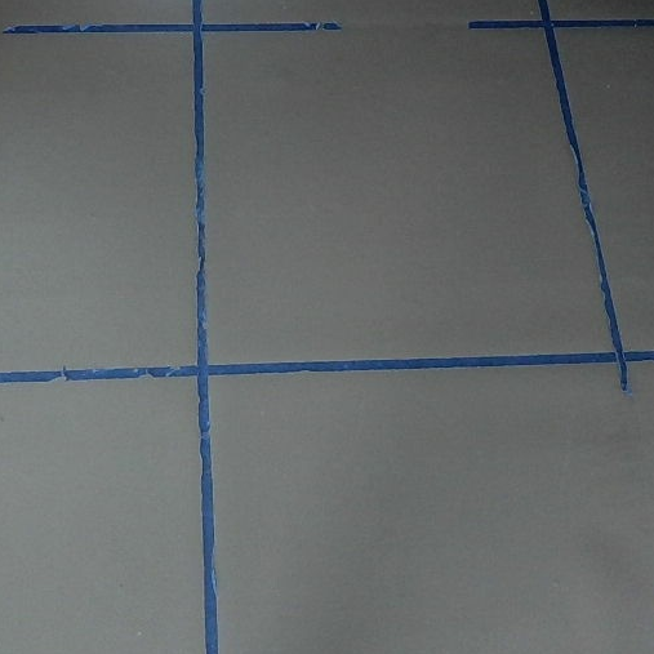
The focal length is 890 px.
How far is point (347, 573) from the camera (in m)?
0.761
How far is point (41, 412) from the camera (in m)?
0.811
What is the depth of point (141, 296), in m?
0.862
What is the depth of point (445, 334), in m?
0.857
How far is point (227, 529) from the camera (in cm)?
77.9
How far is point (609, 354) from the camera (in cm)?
86.0
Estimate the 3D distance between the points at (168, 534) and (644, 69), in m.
0.724
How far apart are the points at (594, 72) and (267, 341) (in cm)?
49.1
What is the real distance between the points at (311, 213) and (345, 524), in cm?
30.7
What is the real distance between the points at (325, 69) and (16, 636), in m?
0.637
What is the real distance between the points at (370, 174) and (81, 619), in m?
0.504
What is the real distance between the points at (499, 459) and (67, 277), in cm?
44.2
